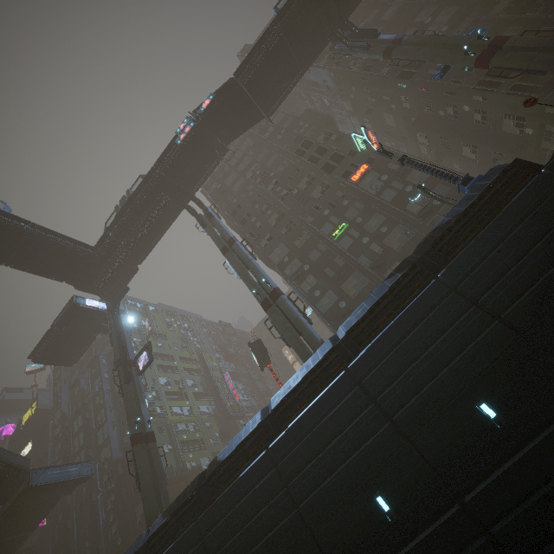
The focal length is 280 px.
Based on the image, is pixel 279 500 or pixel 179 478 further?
pixel 179 478

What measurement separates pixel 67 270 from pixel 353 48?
3958cm

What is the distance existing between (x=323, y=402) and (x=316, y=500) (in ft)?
13.2

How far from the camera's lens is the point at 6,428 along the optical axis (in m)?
67.2

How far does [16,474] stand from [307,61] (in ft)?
169

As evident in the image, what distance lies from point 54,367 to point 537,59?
78787 mm

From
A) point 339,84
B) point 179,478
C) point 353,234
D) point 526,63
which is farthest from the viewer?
point 339,84

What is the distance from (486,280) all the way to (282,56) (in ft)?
96.0

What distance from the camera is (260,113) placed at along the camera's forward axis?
30.7 metres

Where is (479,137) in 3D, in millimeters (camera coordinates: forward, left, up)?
(28125, -20522, 14194)

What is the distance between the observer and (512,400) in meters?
10.0

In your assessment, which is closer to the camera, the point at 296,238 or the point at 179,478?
the point at 296,238

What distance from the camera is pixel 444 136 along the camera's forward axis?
1203 inches

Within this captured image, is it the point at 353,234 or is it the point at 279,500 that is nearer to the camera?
the point at 279,500

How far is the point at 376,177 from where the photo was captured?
28.3 meters

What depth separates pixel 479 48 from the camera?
68.0ft

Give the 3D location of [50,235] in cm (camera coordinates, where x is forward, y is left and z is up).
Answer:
(2988, 2441, 443)

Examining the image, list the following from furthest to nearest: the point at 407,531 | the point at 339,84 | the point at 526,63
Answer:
the point at 339,84 > the point at 526,63 > the point at 407,531

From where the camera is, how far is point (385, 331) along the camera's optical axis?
42.9 ft

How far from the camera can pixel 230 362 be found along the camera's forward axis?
75.7 metres

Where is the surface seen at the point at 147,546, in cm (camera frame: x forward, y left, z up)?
(1703, 796, -1658)

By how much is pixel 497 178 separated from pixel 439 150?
24396mm

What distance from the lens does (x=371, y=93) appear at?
36125mm
